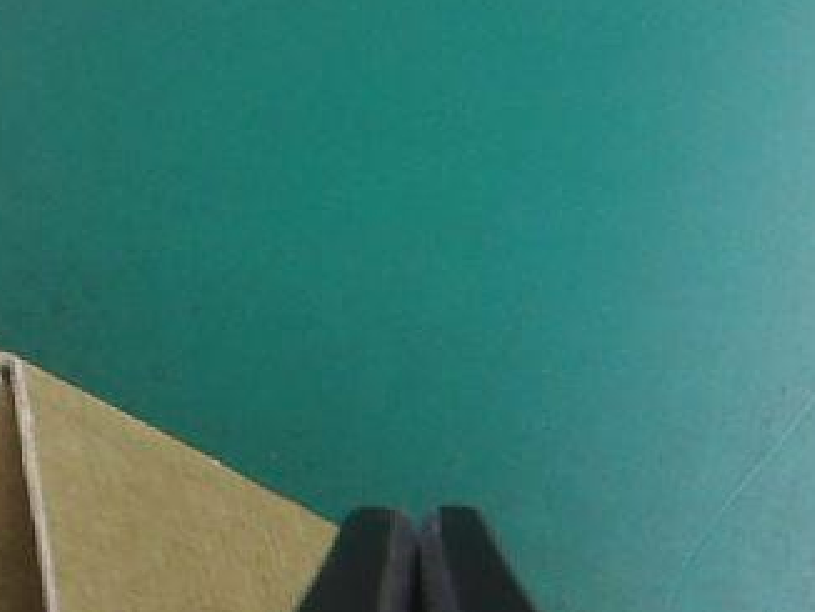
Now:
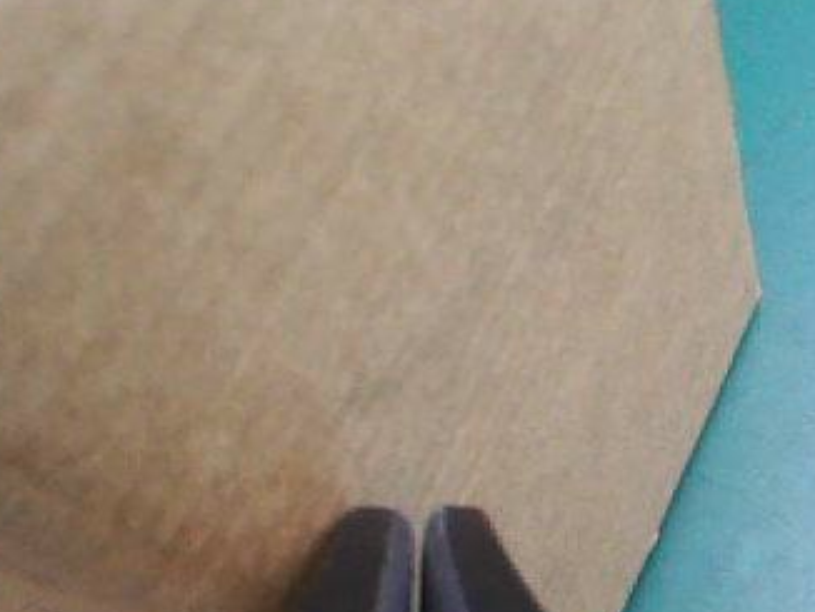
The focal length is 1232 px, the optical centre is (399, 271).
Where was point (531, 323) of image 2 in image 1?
out of view
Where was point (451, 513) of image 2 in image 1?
on the gripper
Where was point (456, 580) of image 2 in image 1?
on the gripper
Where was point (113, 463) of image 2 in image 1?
out of view
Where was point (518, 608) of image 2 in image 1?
on the gripper
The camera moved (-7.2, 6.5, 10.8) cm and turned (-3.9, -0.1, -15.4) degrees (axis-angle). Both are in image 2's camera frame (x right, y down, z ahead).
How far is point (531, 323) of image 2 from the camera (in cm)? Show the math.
In image 1: out of view, so can't triangulate
Estimated depth ≈ 15.1 cm
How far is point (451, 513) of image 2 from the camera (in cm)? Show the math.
In image 1: it moves with the camera, so can't triangulate
Estimated depth ≈ 11.6 cm
